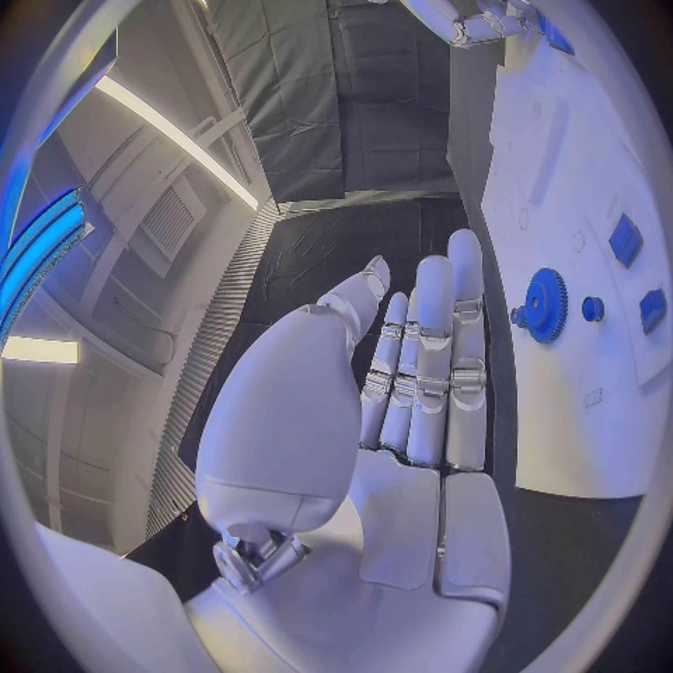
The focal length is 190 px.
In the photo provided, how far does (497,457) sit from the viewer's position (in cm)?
19.9

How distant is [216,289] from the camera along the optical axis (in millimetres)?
1489

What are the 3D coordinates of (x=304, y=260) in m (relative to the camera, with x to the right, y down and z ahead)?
(-0.220, -0.391, 1.159)

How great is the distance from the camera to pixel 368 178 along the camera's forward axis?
3.539 ft

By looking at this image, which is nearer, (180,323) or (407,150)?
(407,150)

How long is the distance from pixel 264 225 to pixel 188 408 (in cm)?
140.7

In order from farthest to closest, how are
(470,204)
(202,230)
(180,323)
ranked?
(202,230) → (180,323) → (470,204)

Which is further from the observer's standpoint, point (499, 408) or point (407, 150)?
point (407, 150)

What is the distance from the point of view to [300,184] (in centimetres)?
120.8

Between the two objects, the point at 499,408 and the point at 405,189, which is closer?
the point at 499,408

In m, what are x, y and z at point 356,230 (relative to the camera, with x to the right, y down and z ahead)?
(0.101, -0.518, 1.091)

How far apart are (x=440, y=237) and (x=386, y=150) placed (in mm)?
529

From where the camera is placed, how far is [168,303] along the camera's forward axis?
4.792 ft

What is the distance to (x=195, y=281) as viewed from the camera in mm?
1556

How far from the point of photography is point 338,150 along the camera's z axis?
37.72 inches

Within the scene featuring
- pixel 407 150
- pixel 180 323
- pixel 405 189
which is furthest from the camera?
pixel 180 323

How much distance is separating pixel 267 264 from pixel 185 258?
4.087 feet

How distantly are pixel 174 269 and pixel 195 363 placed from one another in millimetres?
1076

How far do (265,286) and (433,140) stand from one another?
125.4 cm

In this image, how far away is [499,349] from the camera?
0.225 metres

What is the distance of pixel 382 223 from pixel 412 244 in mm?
241

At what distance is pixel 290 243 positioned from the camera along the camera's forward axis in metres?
1.295

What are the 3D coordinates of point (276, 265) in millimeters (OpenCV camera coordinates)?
(-436, -399, 1250)
